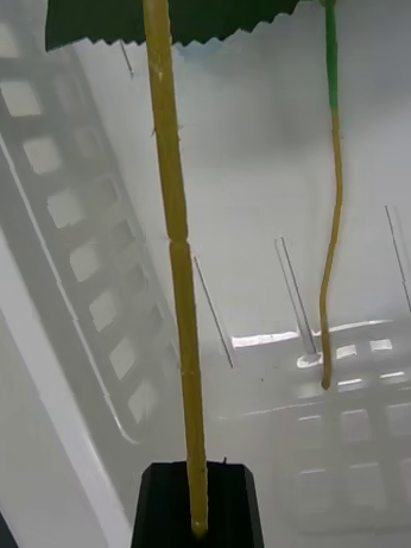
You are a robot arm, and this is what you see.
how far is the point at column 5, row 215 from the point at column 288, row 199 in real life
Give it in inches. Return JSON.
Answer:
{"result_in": 5.6}
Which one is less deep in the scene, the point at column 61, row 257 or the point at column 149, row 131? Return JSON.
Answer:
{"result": "point at column 61, row 257"}
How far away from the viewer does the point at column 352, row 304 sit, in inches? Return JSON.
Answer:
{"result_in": 10.3}
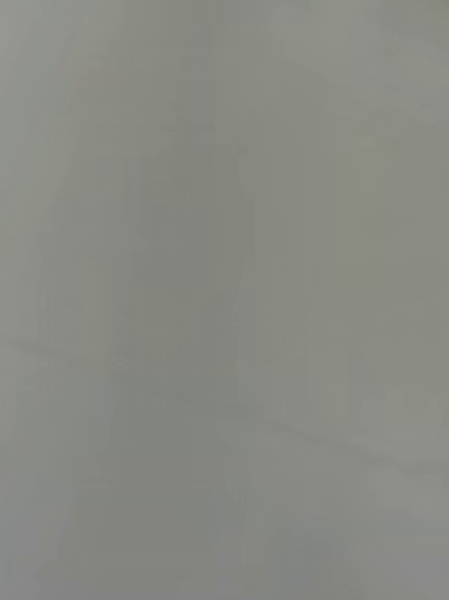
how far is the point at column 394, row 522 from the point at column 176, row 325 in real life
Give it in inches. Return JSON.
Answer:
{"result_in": 5.7}
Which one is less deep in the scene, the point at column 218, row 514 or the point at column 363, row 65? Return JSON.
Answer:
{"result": "point at column 218, row 514"}
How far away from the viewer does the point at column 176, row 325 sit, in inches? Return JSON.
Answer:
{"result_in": 17.1}
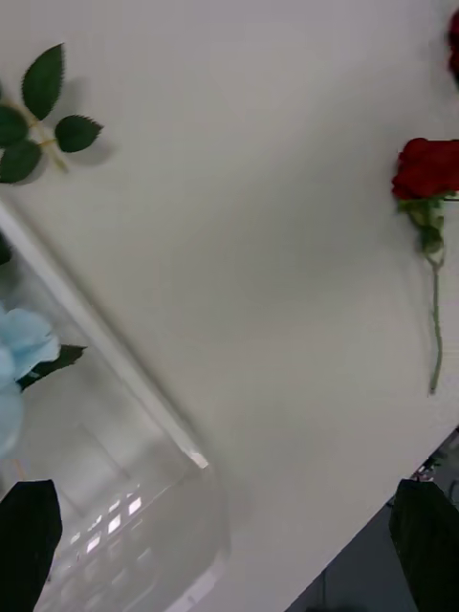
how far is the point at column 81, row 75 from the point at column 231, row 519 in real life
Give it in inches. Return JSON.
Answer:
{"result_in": 18.4}
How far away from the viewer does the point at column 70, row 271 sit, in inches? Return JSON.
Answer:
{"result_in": 13.4}
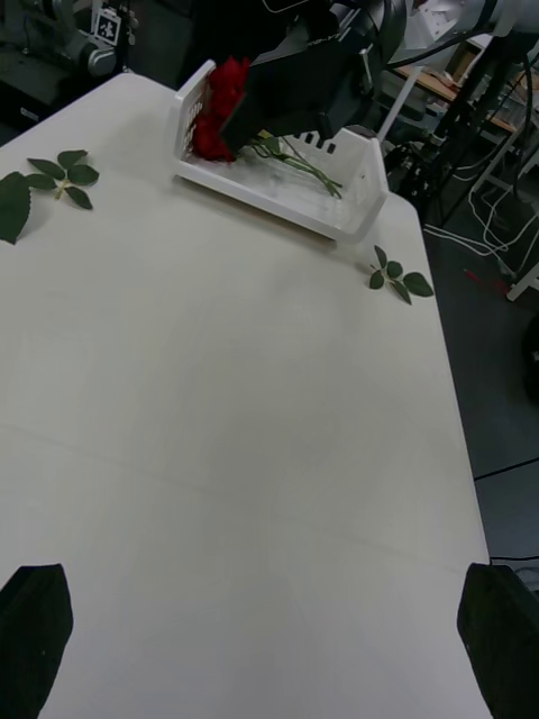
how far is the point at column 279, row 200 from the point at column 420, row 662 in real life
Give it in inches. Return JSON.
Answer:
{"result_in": 27.8}
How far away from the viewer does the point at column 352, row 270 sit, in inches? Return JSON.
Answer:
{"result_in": 29.5}
